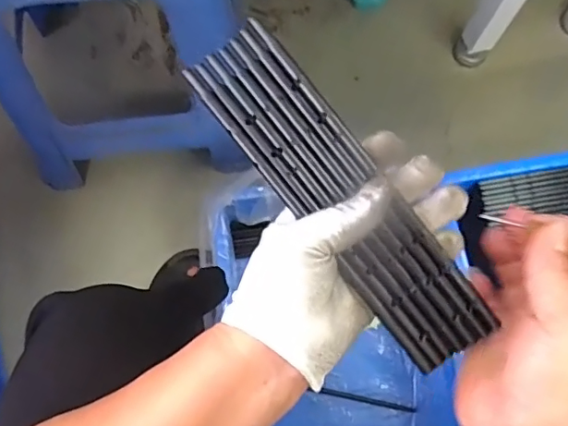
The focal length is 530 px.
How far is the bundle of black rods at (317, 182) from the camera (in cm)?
30.7
